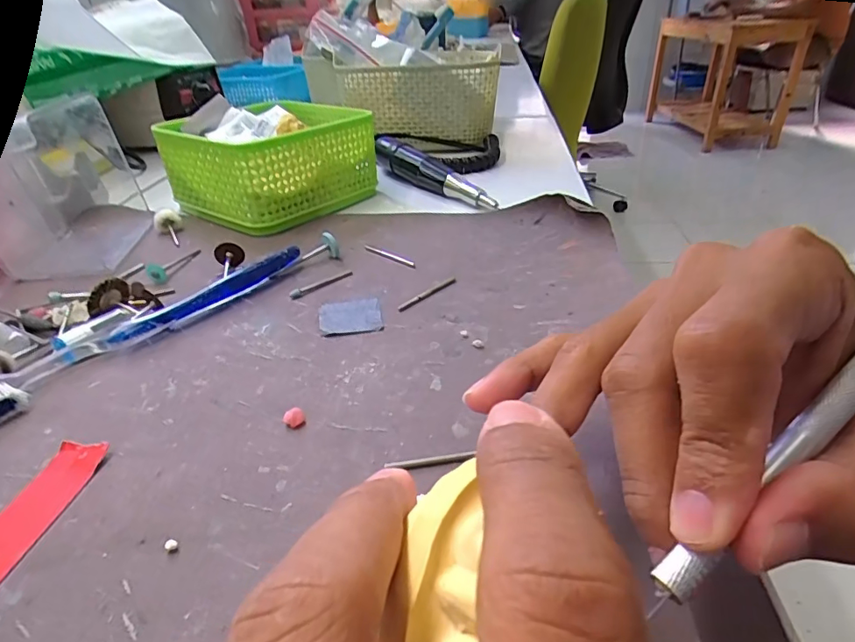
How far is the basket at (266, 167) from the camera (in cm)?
41.9
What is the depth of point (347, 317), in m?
0.27
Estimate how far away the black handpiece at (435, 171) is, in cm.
43.2
